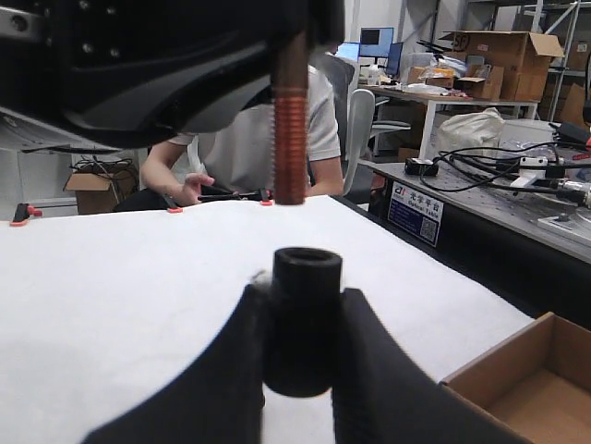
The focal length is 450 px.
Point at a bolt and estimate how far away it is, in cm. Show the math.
Pixel: (291, 140)
Edges: (290, 204), (291, 42)
Size in pixels = √((291 - 290)² + (204 - 42)²) = 162 px
Physical size ≈ 3.9 cm
Distance from the camera = focal length · physical size / size in pixels = 450 · 3.9 / 162 = 10.8 cm
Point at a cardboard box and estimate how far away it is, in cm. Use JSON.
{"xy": [517, 388], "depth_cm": 34.2}
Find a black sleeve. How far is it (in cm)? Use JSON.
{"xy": [302, 315], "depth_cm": 10.7}
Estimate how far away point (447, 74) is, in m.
2.794
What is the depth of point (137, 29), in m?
0.122
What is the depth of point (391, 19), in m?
3.835
